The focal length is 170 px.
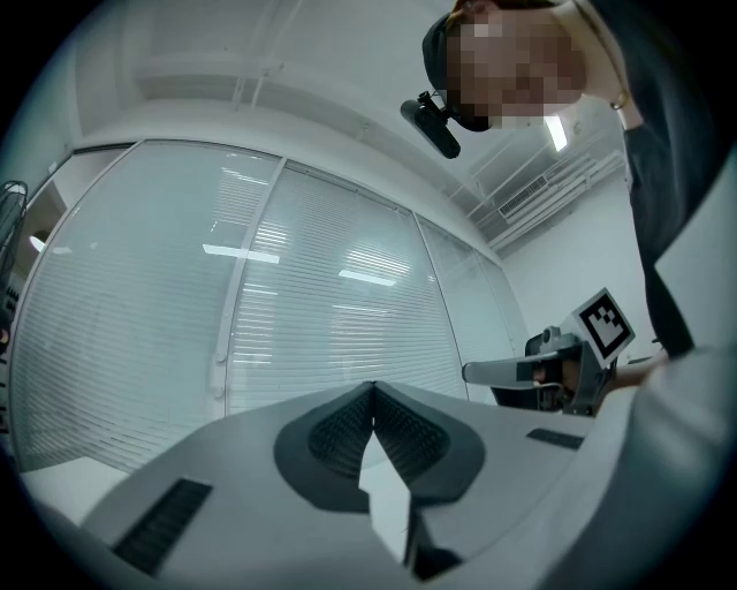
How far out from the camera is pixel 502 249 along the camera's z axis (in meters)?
2.659

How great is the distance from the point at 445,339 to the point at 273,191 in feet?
4.101

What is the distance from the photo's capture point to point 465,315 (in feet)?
3.795

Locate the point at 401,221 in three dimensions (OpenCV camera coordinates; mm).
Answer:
(247, -575, 1294)

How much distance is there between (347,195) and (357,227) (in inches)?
12.83

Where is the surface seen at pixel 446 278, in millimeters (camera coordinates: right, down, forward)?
(571, -124, 1234)

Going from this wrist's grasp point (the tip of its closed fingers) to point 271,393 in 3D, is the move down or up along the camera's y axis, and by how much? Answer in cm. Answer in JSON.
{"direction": "down", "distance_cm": 24.2}

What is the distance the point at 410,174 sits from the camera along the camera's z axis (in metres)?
2.057

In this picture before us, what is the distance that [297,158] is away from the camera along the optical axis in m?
0.956

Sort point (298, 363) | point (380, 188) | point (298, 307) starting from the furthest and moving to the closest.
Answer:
1. point (380, 188)
2. point (298, 307)
3. point (298, 363)

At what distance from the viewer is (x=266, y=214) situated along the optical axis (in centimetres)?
69.8

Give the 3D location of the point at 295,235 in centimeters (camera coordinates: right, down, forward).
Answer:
(-34.0, -27.1, 73.5)

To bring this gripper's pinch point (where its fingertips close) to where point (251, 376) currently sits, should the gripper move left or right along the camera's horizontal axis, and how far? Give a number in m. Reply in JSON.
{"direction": "left", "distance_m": 0.359}

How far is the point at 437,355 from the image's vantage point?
2.762 ft

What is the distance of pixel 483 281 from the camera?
165.6 centimetres

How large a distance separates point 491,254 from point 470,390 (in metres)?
2.378

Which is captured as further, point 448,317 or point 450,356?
point 448,317

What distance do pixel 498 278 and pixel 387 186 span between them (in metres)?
1.899

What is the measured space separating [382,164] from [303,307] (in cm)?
192.7

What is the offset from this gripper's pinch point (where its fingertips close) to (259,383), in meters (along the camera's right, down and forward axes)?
(-0.335, 0.210, 0.323)

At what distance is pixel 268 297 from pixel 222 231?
354mm

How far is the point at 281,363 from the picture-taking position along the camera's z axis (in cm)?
49.3

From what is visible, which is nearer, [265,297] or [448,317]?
[265,297]

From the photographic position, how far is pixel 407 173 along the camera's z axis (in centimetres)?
199.5

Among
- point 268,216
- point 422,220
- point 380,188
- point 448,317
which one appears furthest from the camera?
point 422,220

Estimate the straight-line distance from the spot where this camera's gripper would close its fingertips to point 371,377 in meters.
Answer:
0.573

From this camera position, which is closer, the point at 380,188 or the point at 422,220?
the point at 380,188
